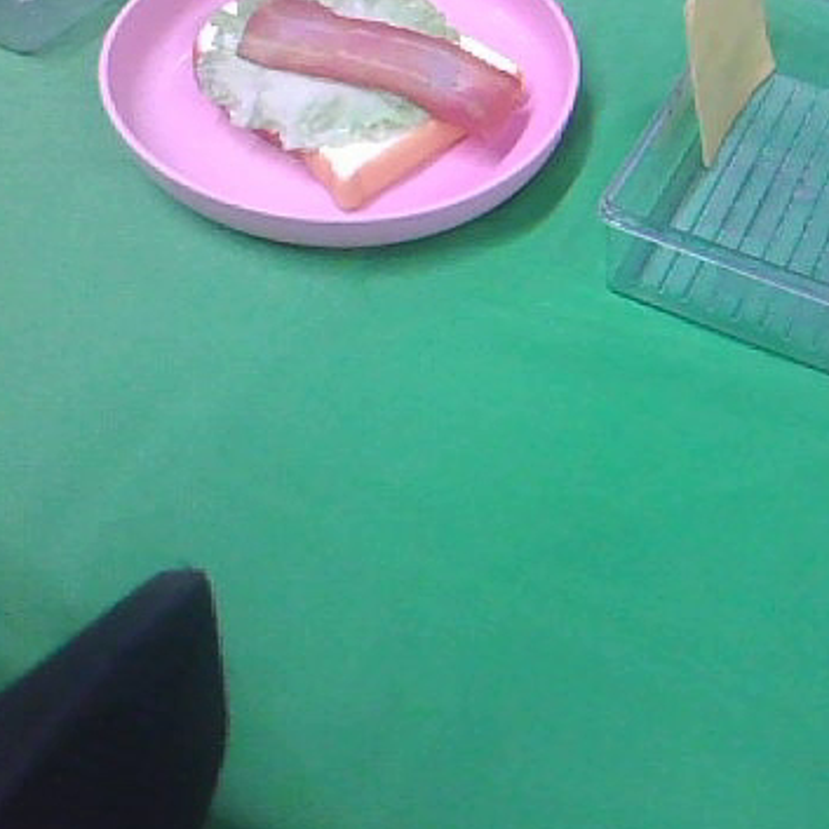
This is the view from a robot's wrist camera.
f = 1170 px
What is the depth gap between the gripper fingertips and the cheese slice at (724,38), along the approach direction only?
Answer: Still 42.5 cm.
To point the jaws dead-on at the cheese slice at (724,38), how much should they move horizontally and vertically in the gripper's own frame?
Answer: You'd go 7.7 cm to the right and 0.8 cm up.
